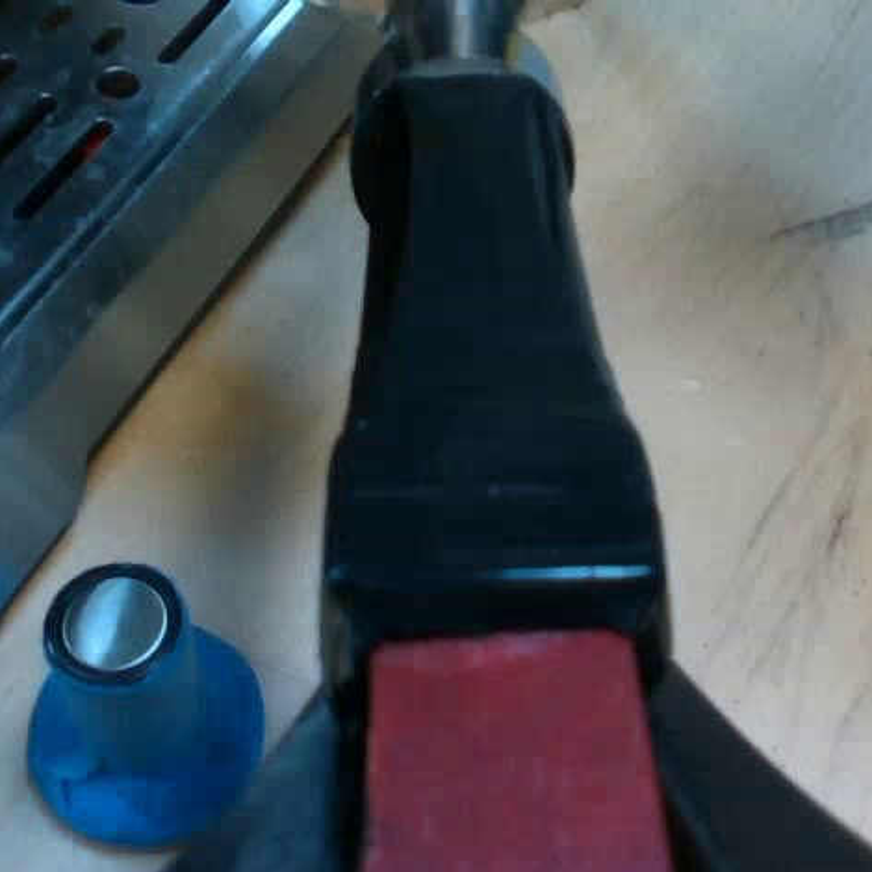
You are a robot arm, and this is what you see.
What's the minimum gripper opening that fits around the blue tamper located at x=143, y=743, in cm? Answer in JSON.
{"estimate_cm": 4.9}
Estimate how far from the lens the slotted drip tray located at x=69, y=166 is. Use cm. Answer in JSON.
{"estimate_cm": 27.3}
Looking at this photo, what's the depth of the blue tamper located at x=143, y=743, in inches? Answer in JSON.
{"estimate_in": 8.7}
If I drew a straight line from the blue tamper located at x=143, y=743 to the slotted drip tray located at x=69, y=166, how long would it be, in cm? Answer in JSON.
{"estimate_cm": 14.1}
